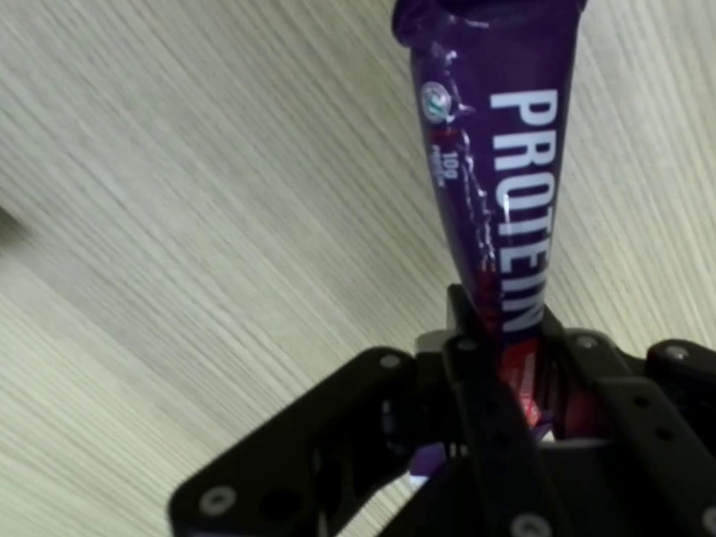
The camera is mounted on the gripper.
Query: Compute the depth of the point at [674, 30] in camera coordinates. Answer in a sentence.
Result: From where the picture was taken, the point at [674, 30] is about 16.4 centimetres away.
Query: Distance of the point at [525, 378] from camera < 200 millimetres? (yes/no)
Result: Yes.
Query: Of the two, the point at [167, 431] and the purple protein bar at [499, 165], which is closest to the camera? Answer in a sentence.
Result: Comparing how far the point at [167, 431] and the purple protein bar at [499, 165] are from the camera, the nearer is the purple protein bar at [499, 165].
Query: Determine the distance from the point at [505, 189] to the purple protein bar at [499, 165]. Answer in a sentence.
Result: The Euclidean distance from the point at [505, 189] to the purple protein bar at [499, 165] measures 0.6 centimetres.
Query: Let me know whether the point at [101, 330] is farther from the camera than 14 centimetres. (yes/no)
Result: Yes.
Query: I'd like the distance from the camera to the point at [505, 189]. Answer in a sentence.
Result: The point at [505, 189] has a depth from the camera of 10.9 centimetres.
